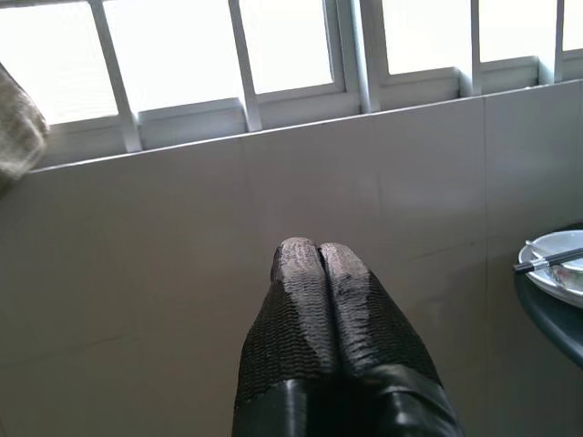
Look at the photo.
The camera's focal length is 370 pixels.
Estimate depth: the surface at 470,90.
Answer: About 0.597 m
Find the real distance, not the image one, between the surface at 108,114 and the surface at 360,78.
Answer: About 0.364 m
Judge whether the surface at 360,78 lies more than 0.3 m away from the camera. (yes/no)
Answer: Yes
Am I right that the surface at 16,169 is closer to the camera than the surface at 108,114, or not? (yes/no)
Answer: Yes
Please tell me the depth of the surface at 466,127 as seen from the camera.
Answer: About 0.550 m
